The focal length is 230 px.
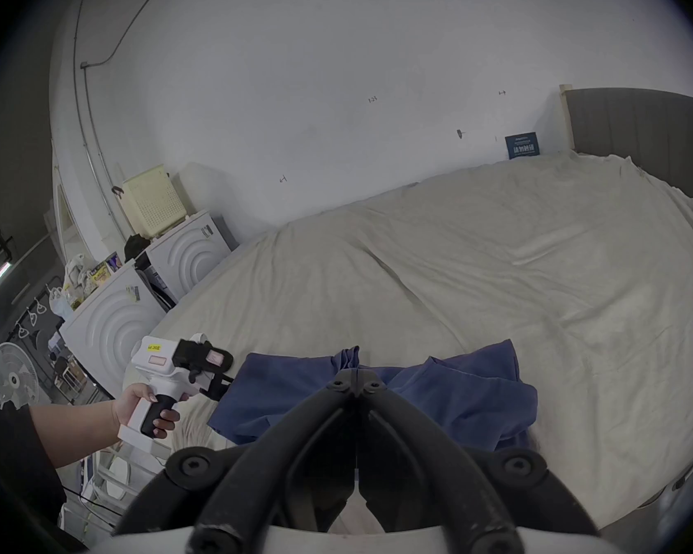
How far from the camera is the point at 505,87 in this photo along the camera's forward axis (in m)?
0.65

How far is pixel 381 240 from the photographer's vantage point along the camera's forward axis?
0.60 metres

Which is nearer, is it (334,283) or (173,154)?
(334,283)

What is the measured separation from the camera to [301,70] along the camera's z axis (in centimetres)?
85.4

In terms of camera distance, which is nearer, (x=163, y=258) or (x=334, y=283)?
(x=334, y=283)

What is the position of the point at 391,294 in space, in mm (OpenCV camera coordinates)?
(81, 32, 415)

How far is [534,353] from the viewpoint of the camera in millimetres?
209

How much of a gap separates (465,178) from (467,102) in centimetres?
40.3

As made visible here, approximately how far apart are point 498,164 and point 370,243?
2.479 ft

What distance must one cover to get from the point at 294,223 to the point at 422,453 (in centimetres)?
128.3

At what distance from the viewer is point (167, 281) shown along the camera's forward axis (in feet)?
3.46

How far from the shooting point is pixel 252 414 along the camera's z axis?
263mm

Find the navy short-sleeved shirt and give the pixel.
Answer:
(452,397)

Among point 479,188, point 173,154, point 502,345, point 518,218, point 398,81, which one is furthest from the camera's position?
point 173,154

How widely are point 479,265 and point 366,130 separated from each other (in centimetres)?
92.8

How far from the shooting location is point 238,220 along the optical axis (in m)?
1.52

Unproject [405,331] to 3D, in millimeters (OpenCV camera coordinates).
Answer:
(87, 82, 335)

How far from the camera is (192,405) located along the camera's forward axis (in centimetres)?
36.7
